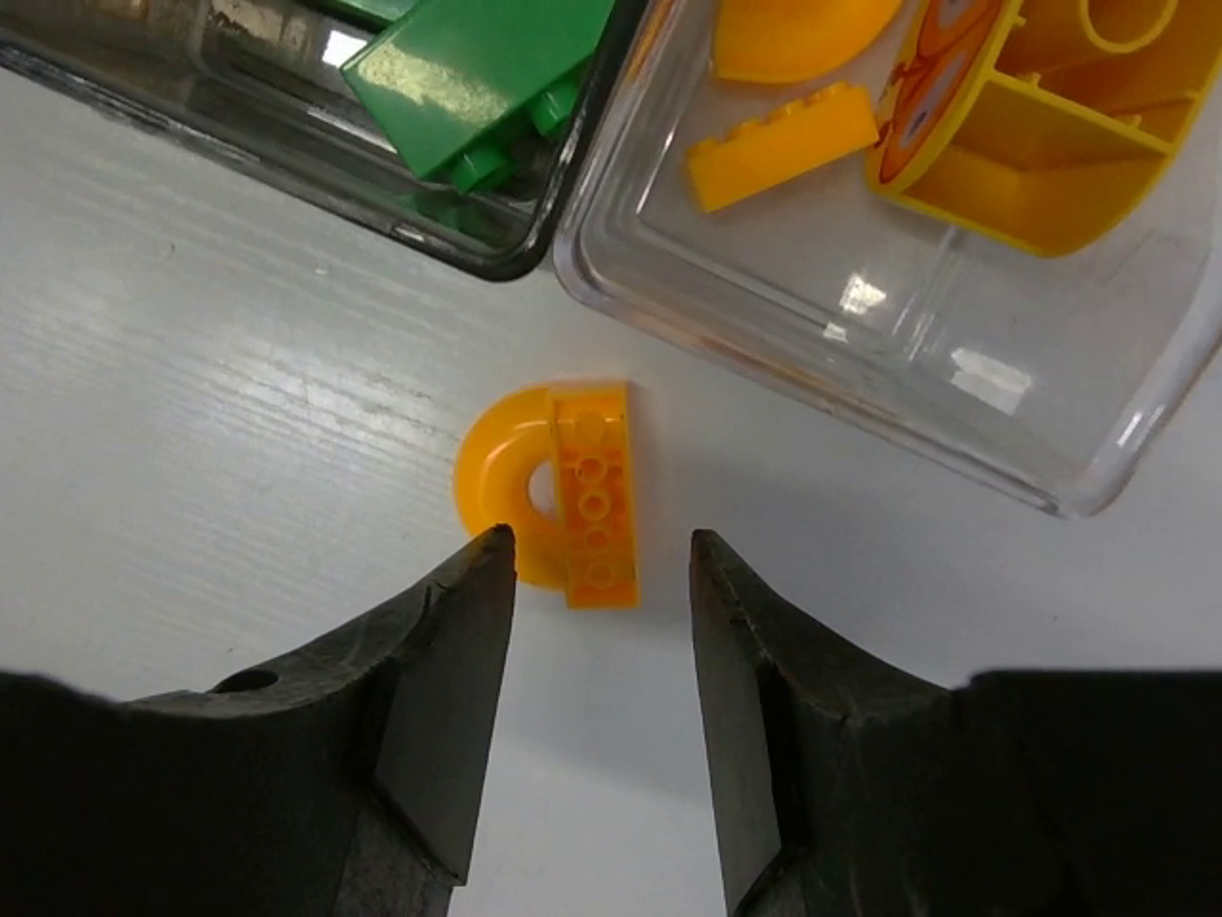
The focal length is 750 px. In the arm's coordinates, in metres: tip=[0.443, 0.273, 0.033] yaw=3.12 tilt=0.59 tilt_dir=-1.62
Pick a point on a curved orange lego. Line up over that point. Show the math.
Curved orange lego: at (770, 39)
Where the gripper would land: (600, 531)
Gap right in the picture ≈ 0.031 m
Gap up in the picture ≈ 0.093 m
Picture right, in the arm's axes = (cos(yaw), sin(yaw)) = (cos(3.12), sin(3.12)) = (-1.000, 0.022)
Picture up, in the arm's axes = (-sin(yaw), cos(yaw)) = (-0.022, -1.000)
Move = gap right · picture right + gap up · picture up = 0.031 · (-1.000, 0.022) + 0.093 · (-0.022, -1.000) = (-0.033, -0.092) m
New position = tip + move = (0.443, 0.273) + (-0.033, -0.092) = (0.410, 0.181) m
Distance to move = √((-0.033)² + (-0.092)²) = 0.098 m
Lined up before moving (within 0.02 m)? 0.098 ≥ 0.02, so no
